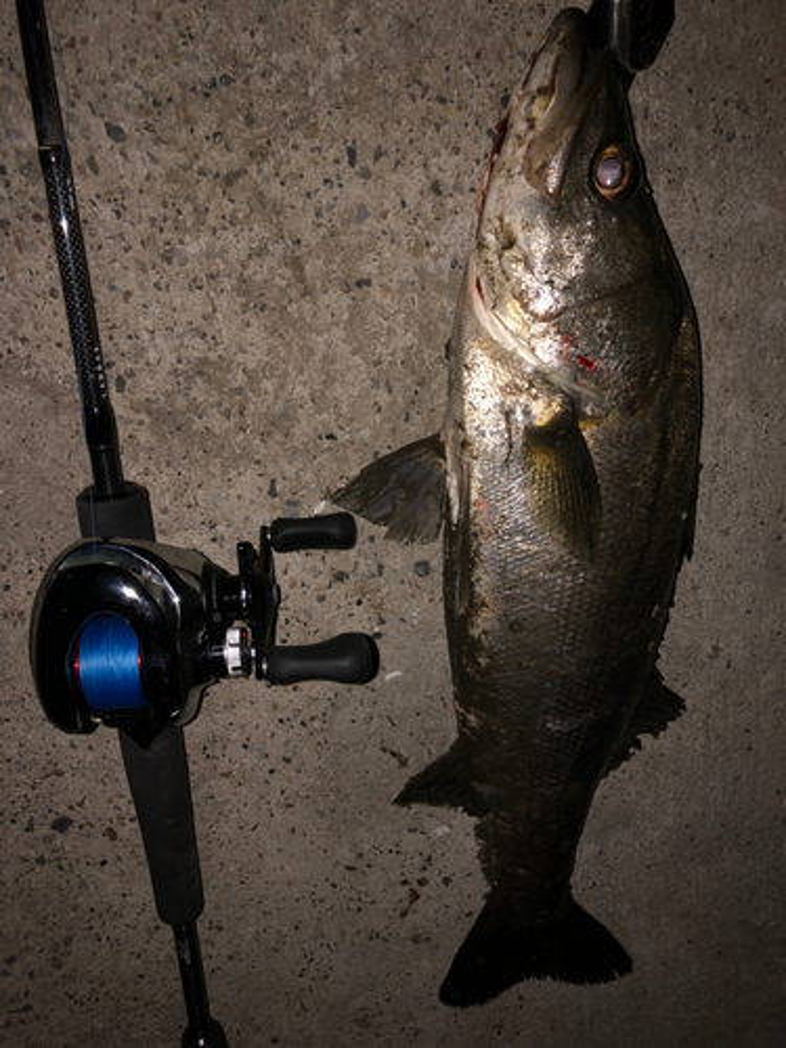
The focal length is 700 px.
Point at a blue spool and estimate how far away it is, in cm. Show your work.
Position in the image: (107, 665)
Endpoints: (97, 615), (118, 709)
Size in pixels = √((118 − 97)² + (709 − 615)²) = 96 px
True size ≈ 3.1 cm
Depth = focal length × true size ÷ size in pixels = 700 × 3.1 ÷ 96 = 22.6 cm
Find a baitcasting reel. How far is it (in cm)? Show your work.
Position in the image: (175, 627)
Endpoints: (32, 652), (372, 640)
Size in pixels = √((372 − 32)² + (652 − 640)²) = 340 px
True size ≈ 11.0 cm
Depth = focal length × true size ÷ size in pixels = 700 × 11.0 ÷ 340 = 22.6 cm
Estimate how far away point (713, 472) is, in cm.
34.2
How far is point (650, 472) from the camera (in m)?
0.27
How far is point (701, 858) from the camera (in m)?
0.39
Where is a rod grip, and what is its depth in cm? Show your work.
Position in the image: (166, 822)
Endpoints: (156, 736), (183, 923)
Size in pixels = √((183 − 156)² + (923 − 736)²) = 189 px
True size ≈ 7.8 cm
Depth = focal length × true size ÷ size in pixels = 700 × 7.8 ÷ 189 = 28.9 cm
